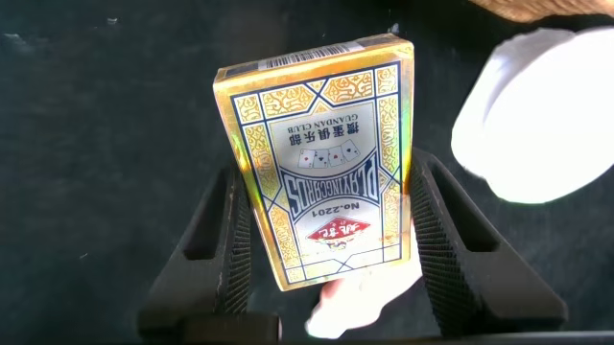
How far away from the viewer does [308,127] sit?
0.315 feet

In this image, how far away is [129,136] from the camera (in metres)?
0.17

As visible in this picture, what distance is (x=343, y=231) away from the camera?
11.8 cm

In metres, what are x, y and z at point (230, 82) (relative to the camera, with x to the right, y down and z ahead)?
(-0.020, -0.025, 0.088)

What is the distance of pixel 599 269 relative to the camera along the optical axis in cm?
29.7

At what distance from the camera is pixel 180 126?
0.561 feet

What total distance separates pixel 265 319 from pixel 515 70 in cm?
18.0

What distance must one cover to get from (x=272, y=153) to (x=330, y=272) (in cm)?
5.9

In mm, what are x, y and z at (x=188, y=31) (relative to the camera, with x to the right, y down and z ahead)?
(-56, -70, 153)

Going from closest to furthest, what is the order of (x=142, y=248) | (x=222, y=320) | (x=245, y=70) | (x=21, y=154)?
(x=222, y=320) → (x=245, y=70) → (x=21, y=154) → (x=142, y=248)

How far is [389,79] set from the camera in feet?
0.30

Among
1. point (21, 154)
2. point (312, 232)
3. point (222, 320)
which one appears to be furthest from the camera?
point (21, 154)

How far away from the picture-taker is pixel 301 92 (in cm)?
9.0

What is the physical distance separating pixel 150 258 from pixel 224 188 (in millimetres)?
136

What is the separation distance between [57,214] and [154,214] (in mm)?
53

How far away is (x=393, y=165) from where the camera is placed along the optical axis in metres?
0.11

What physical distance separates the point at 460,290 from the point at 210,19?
6.10 inches

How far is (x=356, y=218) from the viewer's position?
116mm

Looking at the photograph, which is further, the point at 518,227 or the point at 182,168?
the point at 518,227

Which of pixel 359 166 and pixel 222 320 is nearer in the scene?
pixel 222 320

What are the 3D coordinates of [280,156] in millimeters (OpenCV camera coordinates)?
(-7, -5, 101)

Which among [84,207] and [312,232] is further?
[84,207]

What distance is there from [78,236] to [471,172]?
261 millimetres
